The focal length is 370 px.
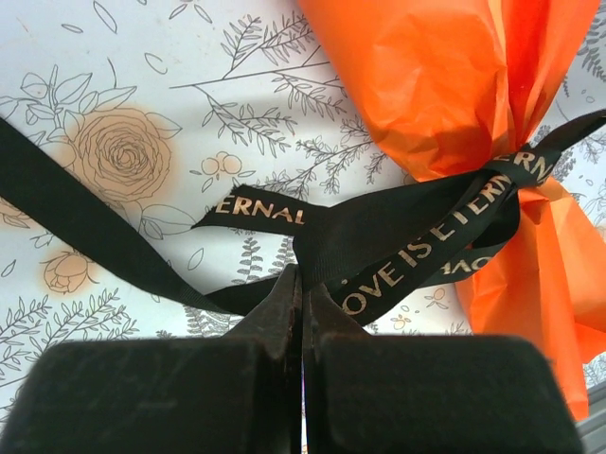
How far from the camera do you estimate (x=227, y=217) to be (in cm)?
18.4

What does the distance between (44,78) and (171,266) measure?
0.095 m

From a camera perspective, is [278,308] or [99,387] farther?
[278,308]

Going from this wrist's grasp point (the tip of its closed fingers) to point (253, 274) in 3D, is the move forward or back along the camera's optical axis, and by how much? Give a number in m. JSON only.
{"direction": "forward", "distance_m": 0.046}

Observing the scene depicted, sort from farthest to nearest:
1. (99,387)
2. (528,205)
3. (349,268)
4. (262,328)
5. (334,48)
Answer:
(528,205) > (334,48) > (349,268) > (262,328) > (99,387)

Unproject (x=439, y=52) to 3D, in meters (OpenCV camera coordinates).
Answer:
(0.063, -0.079, 0.165)

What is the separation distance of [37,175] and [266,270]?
0.112 m

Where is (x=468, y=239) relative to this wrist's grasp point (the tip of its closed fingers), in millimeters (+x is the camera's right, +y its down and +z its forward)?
(69, -14, 5)

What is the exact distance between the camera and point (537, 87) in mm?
180

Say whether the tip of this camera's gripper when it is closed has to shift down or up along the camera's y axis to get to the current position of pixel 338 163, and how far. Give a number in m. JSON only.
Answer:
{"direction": "up", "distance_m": 0.054}

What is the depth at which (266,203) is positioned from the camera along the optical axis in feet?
0.616

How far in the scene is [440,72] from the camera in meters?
0.169

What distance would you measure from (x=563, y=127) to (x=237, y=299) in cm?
18.6

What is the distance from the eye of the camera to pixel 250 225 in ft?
0.618

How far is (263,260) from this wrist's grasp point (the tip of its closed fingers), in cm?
5.1

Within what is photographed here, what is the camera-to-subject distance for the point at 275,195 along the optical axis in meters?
0.189

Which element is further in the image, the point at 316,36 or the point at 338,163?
the point at 338,163

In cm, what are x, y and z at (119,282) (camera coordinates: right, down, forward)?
(-8.4, 2.6, 17.3)

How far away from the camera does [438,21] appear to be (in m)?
0.158

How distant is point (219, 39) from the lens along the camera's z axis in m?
0.168

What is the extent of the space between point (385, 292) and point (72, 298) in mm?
139

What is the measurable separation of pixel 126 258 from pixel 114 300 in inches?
0.84

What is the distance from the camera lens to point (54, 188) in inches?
6.16

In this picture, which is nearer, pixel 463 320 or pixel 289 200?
pixel 289 200

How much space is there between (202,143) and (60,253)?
80mm

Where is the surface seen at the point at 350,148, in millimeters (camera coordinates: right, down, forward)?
(28, -43, 201)

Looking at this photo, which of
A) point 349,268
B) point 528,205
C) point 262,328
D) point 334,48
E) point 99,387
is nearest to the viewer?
point 99,387
